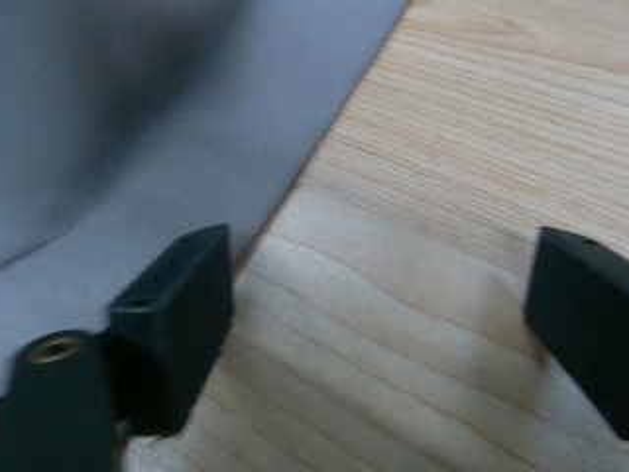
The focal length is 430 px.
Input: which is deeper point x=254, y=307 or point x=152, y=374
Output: point x=254, y=307
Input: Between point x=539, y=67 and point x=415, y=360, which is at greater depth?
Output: point x=539, y=67
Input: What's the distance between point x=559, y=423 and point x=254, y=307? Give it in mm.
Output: 74
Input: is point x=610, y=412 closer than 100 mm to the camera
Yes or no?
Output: Yes.
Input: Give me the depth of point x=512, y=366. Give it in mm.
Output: 97
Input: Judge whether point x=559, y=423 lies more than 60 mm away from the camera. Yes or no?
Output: Yes.
